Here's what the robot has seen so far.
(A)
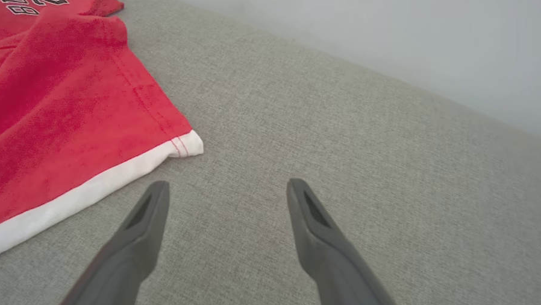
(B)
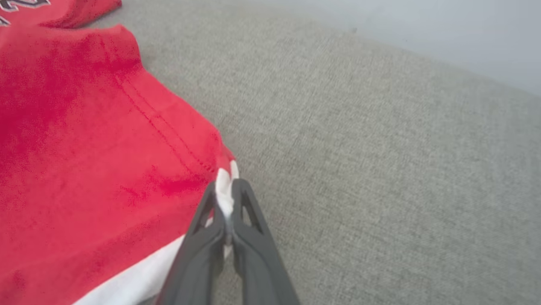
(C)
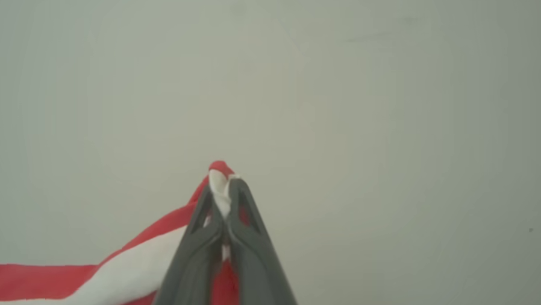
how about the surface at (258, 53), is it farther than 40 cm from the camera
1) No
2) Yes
2
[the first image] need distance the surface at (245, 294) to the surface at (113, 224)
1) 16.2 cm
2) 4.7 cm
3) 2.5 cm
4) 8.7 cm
4
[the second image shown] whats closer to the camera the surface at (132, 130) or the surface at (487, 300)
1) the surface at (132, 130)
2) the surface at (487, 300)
2
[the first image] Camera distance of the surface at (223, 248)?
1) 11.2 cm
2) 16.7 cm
2
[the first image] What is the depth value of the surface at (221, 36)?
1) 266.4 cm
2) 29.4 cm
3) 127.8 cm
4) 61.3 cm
2
